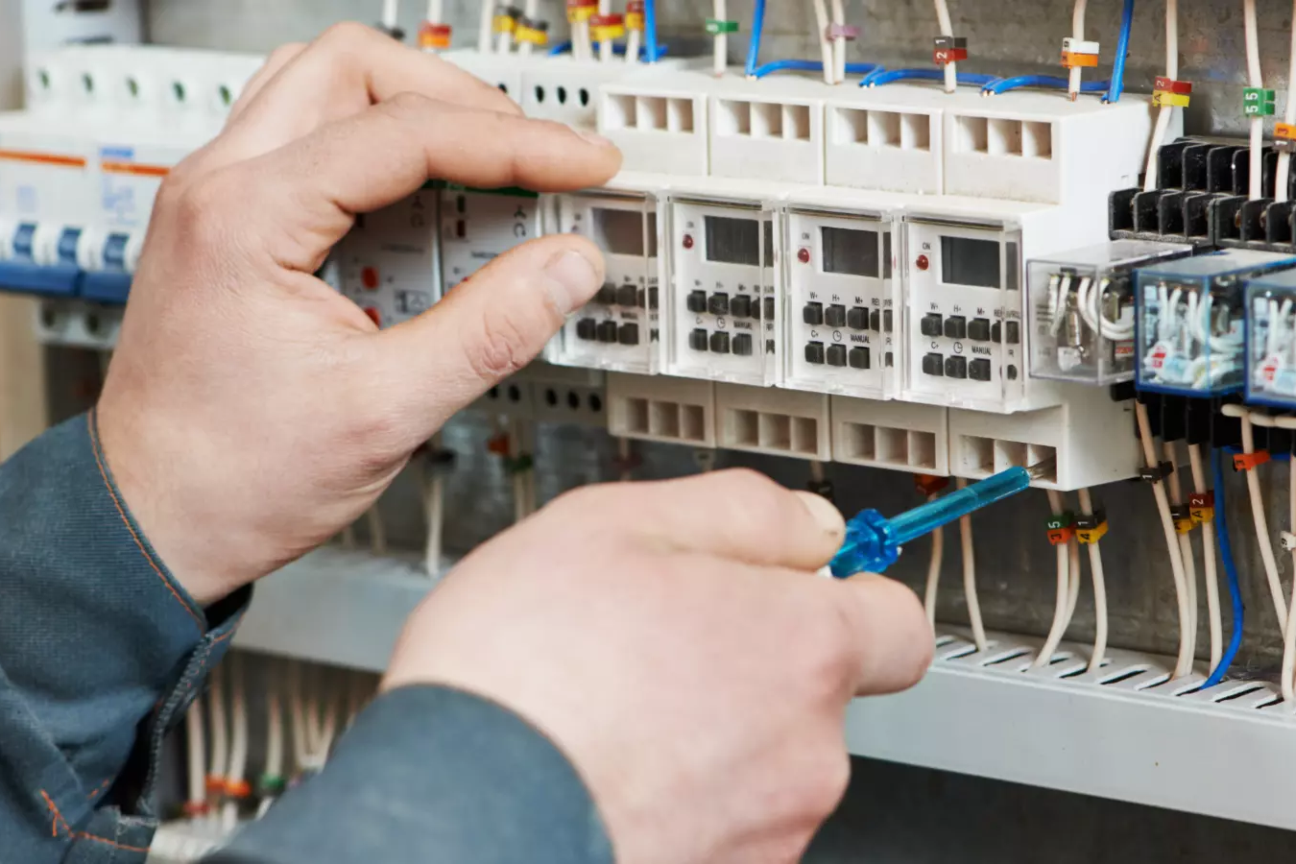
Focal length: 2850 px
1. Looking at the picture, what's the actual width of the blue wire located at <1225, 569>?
0.3 cm.
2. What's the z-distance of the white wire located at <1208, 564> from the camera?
68.6 cm.
